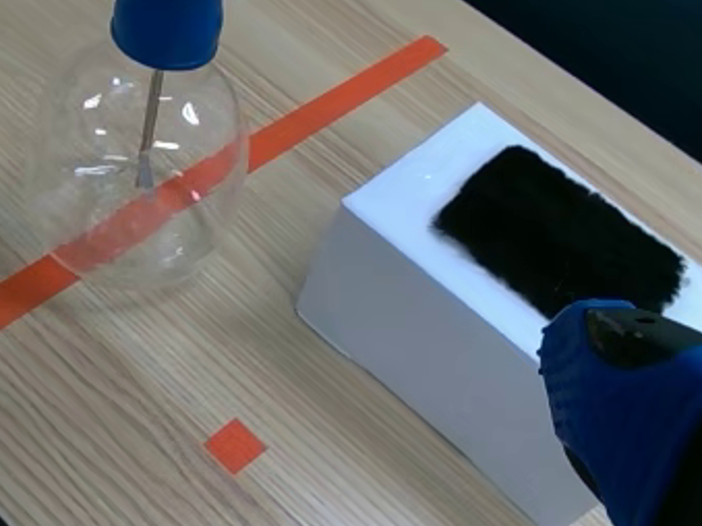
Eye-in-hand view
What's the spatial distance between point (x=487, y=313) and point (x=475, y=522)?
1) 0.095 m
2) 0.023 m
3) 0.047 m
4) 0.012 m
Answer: 1
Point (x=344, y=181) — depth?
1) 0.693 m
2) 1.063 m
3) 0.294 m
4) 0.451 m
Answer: 4
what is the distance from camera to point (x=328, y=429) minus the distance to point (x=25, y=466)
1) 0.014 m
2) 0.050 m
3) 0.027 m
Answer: 2
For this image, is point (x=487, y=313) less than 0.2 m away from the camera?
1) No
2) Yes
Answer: 1
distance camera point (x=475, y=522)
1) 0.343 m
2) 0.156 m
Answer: 1
